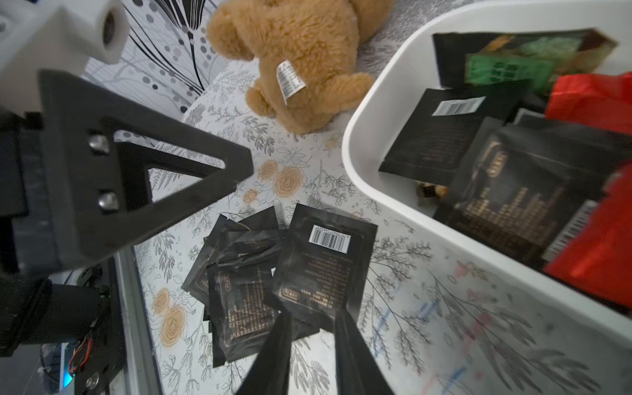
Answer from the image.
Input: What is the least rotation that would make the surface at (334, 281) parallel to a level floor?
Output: 18 deg
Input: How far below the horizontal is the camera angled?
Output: 54 deg
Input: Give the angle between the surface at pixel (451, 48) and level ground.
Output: 75 deg
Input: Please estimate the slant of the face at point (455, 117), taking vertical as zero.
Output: 64 deg
